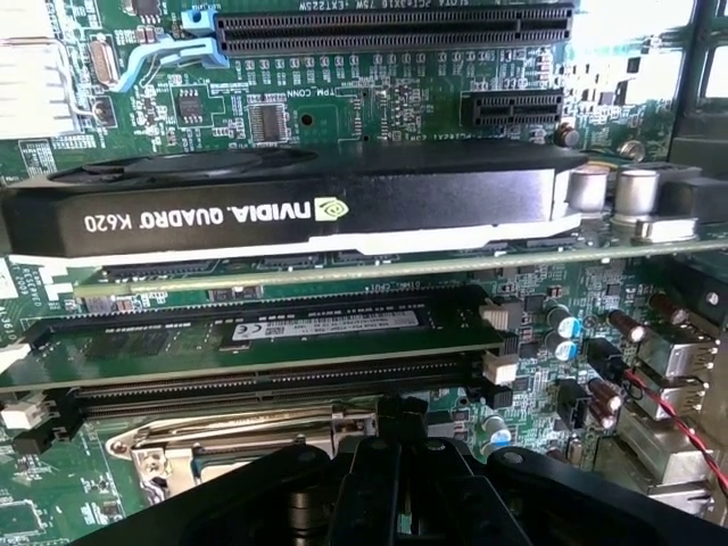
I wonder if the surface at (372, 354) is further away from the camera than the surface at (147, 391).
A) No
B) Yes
A
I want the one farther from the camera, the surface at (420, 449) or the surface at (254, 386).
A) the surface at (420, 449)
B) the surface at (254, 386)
B
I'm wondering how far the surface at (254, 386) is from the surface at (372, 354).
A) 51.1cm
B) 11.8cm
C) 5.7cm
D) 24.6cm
C
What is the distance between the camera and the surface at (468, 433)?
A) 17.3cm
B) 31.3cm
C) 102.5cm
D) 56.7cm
A
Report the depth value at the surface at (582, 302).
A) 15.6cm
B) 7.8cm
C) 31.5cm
A
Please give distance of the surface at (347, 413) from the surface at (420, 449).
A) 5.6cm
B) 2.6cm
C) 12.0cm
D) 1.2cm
A
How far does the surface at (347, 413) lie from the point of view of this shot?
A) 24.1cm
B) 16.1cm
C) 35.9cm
B
